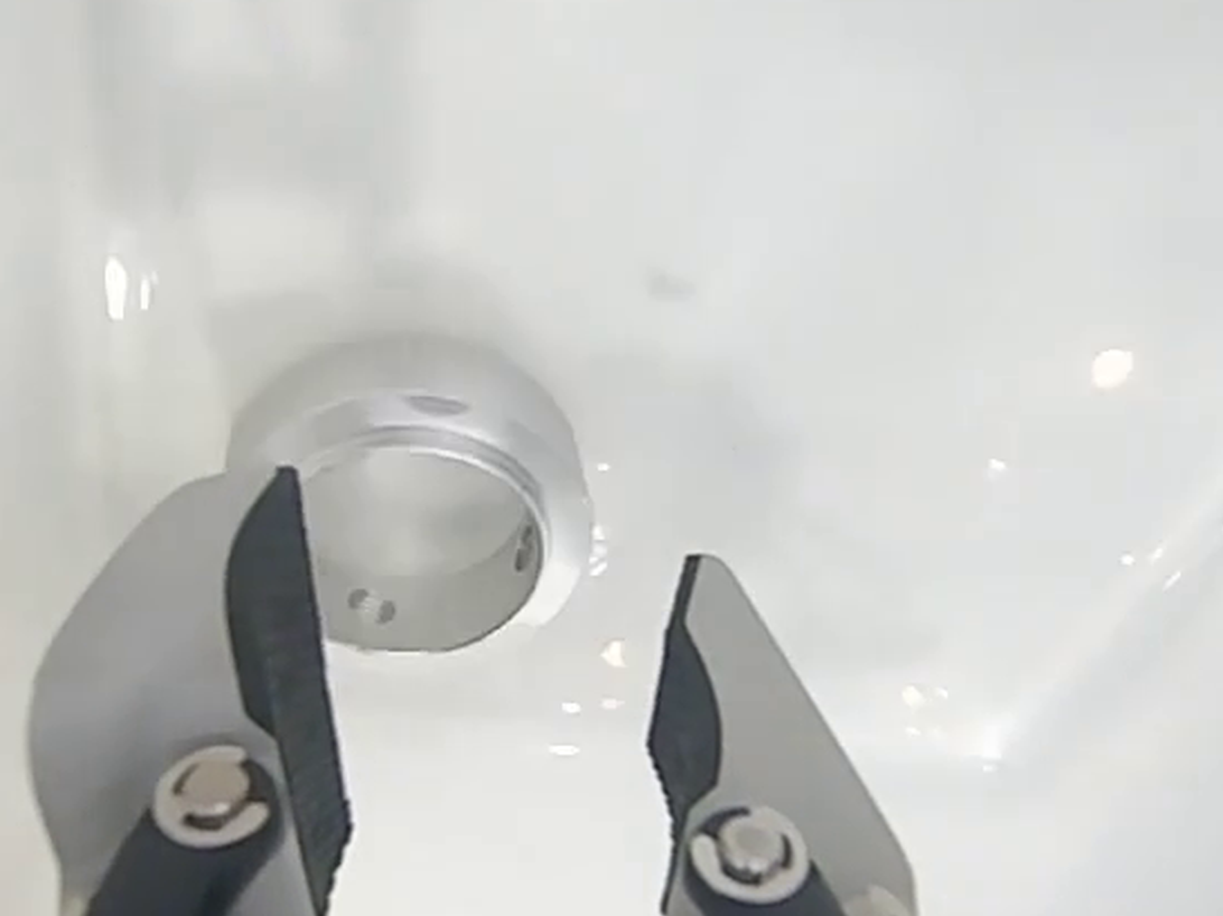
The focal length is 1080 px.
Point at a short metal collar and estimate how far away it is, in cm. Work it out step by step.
Pixel: (406, 513)
Edges: (337, 343), (505, 625)
Size in pixels = sqrt((505 - 337)^2 + (625 - 343)^2) = 328 px
Real size ≈ 4.6 cm
Depth = focal length * real size / size in pixels = 1080 * 4.6 / 328 = 15.1 cm
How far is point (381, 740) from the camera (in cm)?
18.2
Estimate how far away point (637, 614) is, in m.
0.167
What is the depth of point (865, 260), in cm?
13.0
